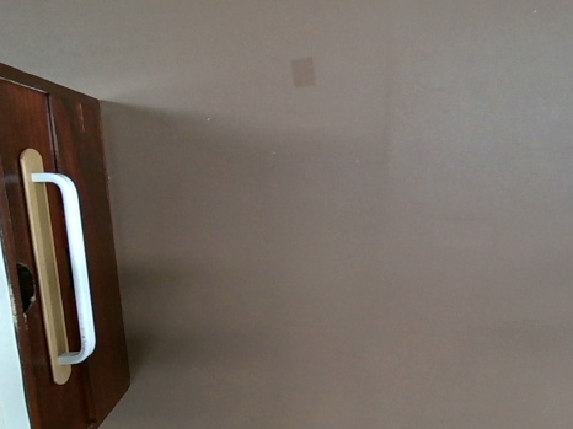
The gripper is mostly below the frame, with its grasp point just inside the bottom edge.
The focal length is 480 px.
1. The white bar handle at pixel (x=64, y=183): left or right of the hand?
left
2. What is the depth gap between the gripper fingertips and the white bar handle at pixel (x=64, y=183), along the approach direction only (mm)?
255mm
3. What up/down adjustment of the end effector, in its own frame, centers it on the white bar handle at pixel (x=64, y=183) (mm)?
82mm up
